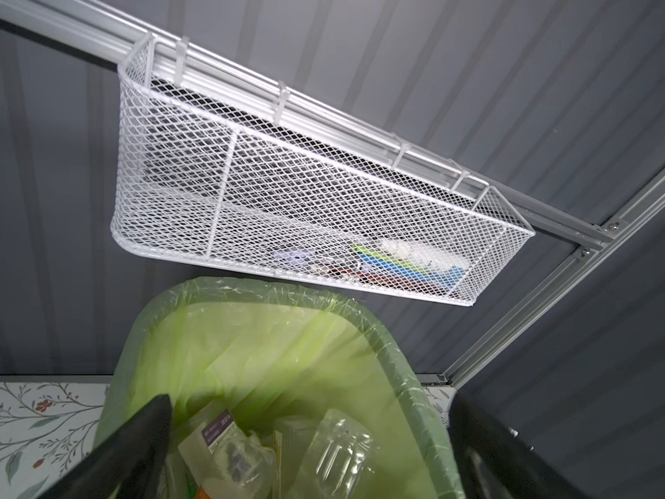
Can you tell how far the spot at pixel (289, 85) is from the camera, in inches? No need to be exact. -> 11 inches
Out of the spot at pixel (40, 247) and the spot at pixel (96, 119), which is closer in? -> The spot at pixel (96, 119)
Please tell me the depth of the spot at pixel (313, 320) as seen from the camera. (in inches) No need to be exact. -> 13 inches
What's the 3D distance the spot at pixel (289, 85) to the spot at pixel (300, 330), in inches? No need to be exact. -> 10 inches
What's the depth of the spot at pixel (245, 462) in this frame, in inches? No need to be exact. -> 13 inches
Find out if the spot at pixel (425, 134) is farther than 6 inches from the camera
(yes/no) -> Yes
